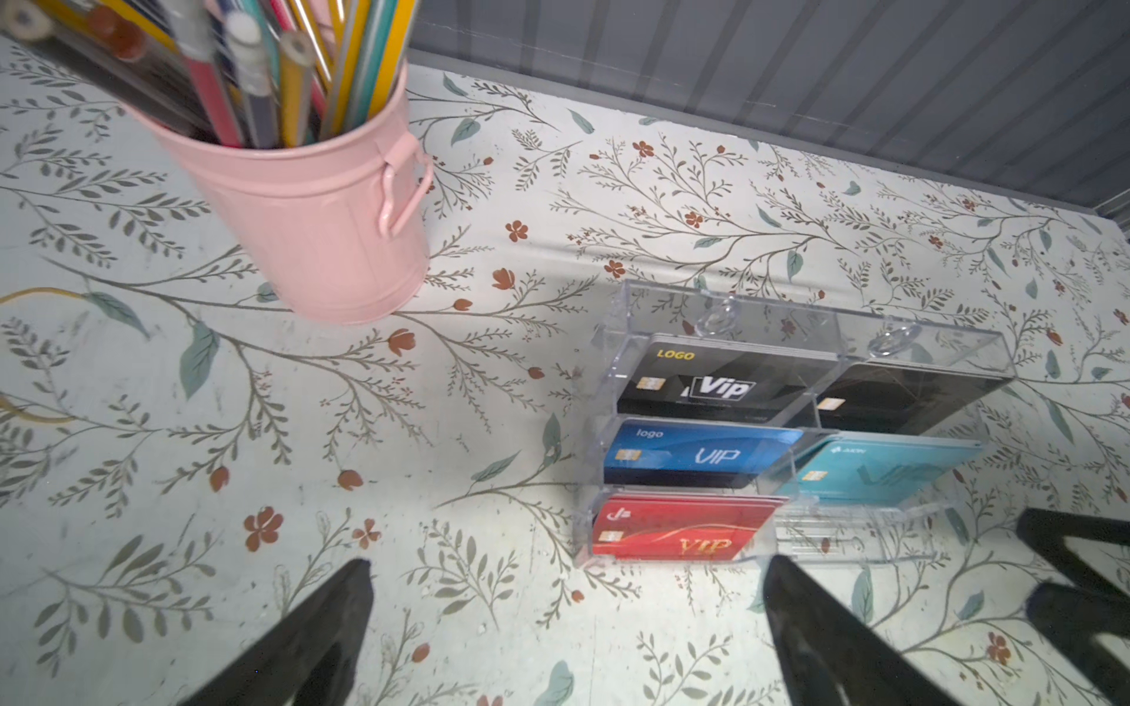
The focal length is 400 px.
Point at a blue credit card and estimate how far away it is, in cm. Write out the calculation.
Position in the image: (743, 449)
Endpoints: (610, 446), (788, 448)
Span in pixels = sqrt((788 - 610)^2 + (448 - 446)^2) = 178 px
True span: about 8.6 cm
Depth = focal length * true span / span in pixels = 400 * 8.6 / 178 = 19.3 cm
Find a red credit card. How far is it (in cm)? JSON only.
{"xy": [668, 528], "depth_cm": 18.6}
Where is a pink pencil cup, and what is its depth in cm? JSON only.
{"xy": [319, 207], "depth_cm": 15.5}
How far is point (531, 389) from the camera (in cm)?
23.8
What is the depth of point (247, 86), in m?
0.095
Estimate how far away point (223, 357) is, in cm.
20.8
